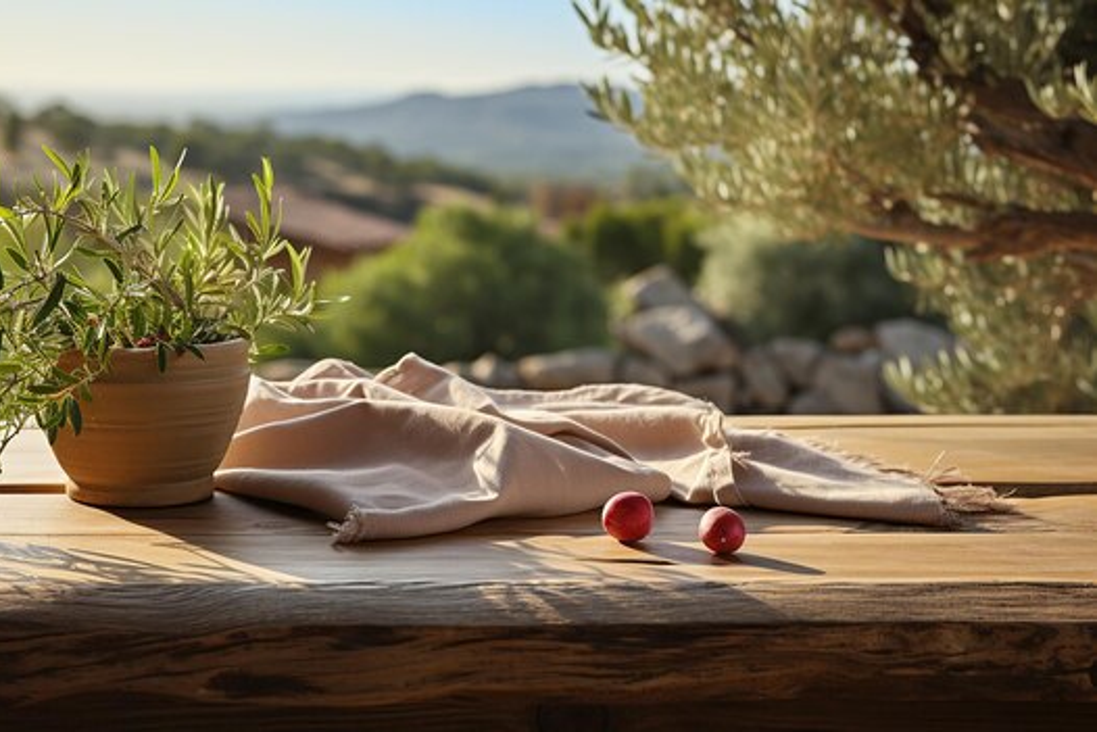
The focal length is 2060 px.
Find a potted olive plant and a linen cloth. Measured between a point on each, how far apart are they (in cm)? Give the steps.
Potted olive plant: pixel (92, 340), depth: about 125.0 cm
Linen cloth: pixel (528, 455), depth: about 133.8 cm
Offset in the image plane: about 27.8 cm
Depth offset = 133.8 - 125.0 = 8.8 cm
Distance = sqrt(offset in the image plane^2 + depth offset^2) = sqrt(27.8^2 + 8.8^2) = 29.2 cm
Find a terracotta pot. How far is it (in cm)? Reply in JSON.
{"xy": [155, 428], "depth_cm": 129.6}
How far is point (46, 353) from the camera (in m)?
1.256
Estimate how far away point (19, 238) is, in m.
1.250
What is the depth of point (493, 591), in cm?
116.8
